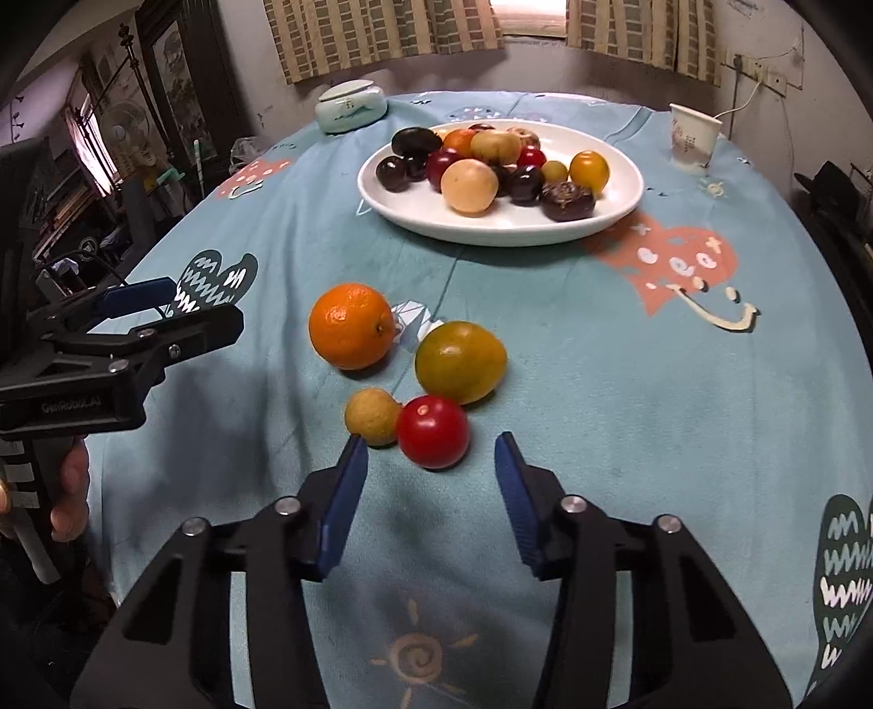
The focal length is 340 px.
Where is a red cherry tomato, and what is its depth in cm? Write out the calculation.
Location: (433, 432)
Endpoints: (395, 425), (470, 442)
Size in pixels = sqrt((470 - 395)**2 + (442 - 425)**2) = 77 px
Physical size ~ 3.2 cm
Depth = focal length * physical size / size in pixels = 340 * 3.2 / 77 = 14.1 cm
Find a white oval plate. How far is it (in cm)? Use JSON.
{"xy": [490, 229], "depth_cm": 18.9}
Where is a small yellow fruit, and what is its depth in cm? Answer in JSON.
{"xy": [373, 417], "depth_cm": 14.5}
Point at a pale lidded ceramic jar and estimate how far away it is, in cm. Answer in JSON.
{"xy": [351, 106], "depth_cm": 45.6}
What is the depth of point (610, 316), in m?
0.177
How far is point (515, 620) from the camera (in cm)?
10.0
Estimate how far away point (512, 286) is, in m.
0.202
